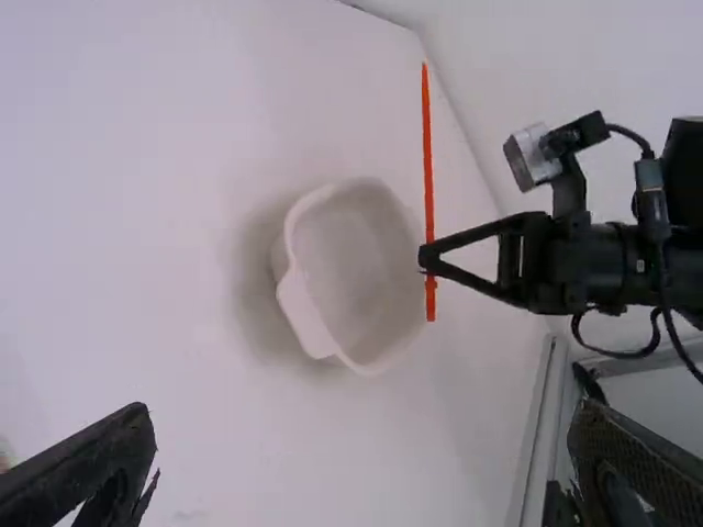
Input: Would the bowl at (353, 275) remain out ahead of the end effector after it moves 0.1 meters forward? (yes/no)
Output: yes
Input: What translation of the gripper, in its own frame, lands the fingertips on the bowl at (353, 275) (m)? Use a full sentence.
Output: The gripper should go 0.008 meters to the left, 0.110 meters down and 0.287 meters forward.
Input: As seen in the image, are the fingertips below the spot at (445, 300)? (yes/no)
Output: Yes.
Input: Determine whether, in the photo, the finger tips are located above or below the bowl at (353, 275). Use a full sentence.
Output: In the photo, the finger tips are below the bowl at (353, 275).
